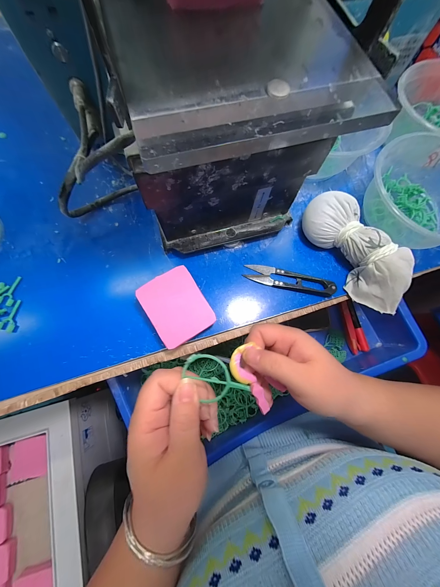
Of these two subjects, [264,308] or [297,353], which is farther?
[264,308]

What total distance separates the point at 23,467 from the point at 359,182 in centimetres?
68.7

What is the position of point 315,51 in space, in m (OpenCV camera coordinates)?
(0.054, -0.138, 0.119)

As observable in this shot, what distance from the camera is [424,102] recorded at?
299 mm

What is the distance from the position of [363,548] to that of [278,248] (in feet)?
0.832

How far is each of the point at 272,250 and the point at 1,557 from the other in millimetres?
593

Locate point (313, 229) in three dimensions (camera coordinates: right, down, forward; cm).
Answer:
(10.5, -7.2, 23.4)

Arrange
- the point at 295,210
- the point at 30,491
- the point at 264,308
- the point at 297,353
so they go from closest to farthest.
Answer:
the point at 297,353 < the point at 264,308 < the point at 295,210 < the point at 30,491

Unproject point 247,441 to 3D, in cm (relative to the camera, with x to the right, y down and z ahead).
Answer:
(3.7, 19.9, 28.1)

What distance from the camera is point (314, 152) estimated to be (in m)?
0.168

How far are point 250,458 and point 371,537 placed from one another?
12.8cm

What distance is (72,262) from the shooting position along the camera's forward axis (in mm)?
245

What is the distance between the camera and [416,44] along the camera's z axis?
26.3 centimetres

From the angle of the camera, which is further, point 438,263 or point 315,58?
point 438,263

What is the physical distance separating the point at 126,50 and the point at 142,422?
221 millimetres

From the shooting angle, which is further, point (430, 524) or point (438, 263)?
point (438, 263)

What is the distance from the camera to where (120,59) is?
0.109 meters

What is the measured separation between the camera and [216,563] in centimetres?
15.2

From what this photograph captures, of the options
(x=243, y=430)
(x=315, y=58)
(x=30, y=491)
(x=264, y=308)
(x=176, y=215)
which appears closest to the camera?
(x=315, y=58)

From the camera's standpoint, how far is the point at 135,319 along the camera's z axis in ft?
0.748

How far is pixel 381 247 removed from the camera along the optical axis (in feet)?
0.686

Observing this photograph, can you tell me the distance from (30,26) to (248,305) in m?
0.305

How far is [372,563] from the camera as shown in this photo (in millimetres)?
131
